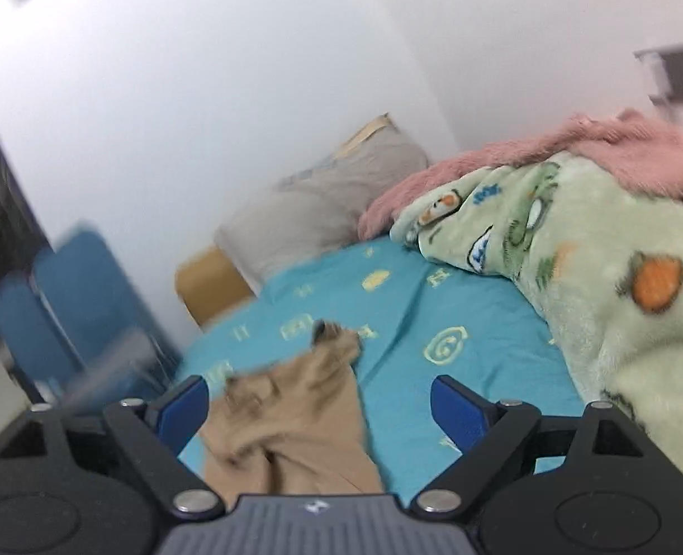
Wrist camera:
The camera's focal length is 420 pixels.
- pixel (1, 270) z distance from camera: 1.37 m
- distance from pixel (454, 548) to pixel (304, 474): 0.39 m
- pixel (454, 548) or pixel (304, 474) farther away: pixel (304, 474)
- depth margin pixel (198, 143) over pixel (619, 163): 0.91 m
- straight-line distance pixel (247, 98) to pixel (619, 163): 1.18 m
- pixel (231, 143) to pixel (1, 270) dist: 1.20 m
- distance from camera to pixel (231, 143): 1.30 m
- estimated depth of pixel (247, 98): 1.27 m
